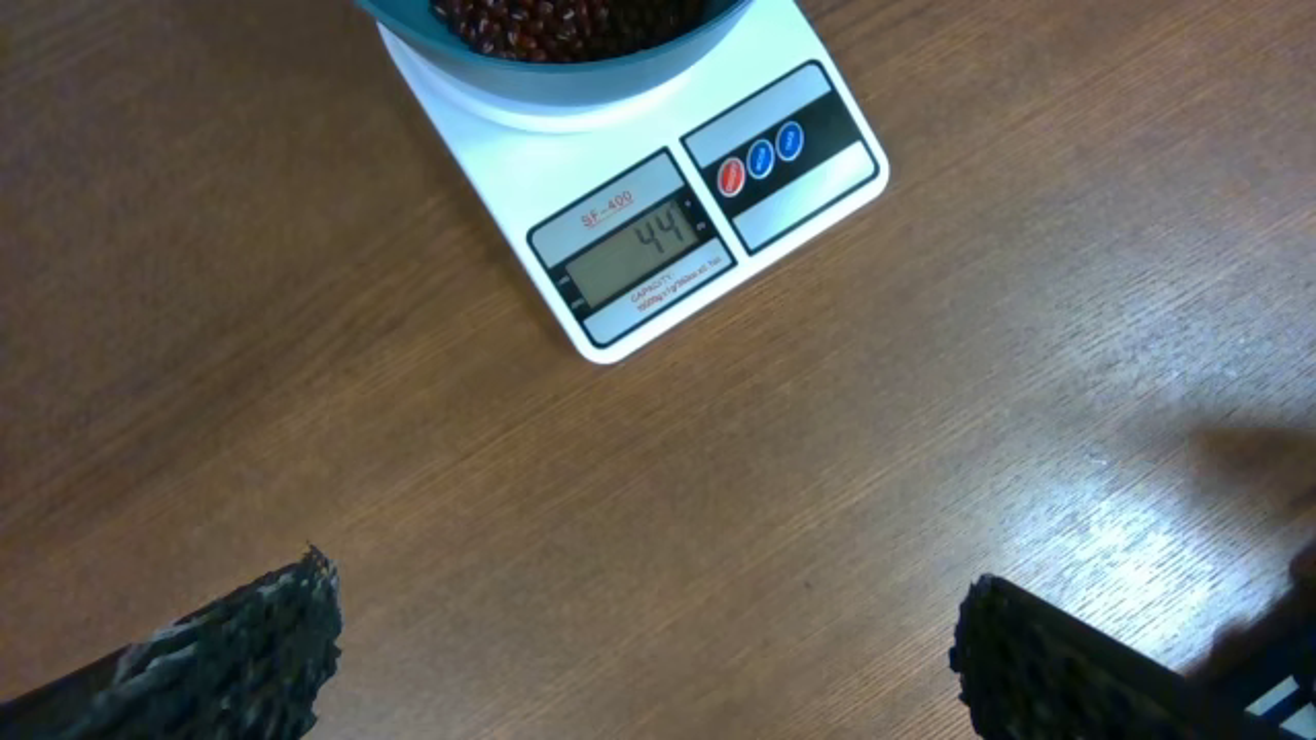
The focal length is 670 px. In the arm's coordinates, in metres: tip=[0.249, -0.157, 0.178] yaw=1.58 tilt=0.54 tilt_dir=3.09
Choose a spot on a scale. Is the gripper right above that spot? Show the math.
Scale: pixel (654, 192)
Where the gripper would land: (640, 489)
Error right in the image ~ 0.004 m
Error up in the image ~ 0.121 m
Image right, in the arm's axes = (cos(yaw), sin(yaw)) = (cos(1.58), sin(1.58)) = (-0.009, 1.000)
Image up, in the arm's axes = (-sin(yaw), cos(yaw)) = (-1.000, -0.009)
Move = error right * image right + error up * image up = 0.004 * (-0.009, 1.000) + 0.121 * (-1.000, -0.009) = (-0.121, 0.003) m
Target = tip + move = (0.249, -0.157) + (-0.121, 0.003) = (0.128, -0.154) m
Length of the move = sqrt((-0.121)**2 + 0.003**2) = 0.121 m
Lined up (within 0.02 m)? 0.121 >= 0.02, so no
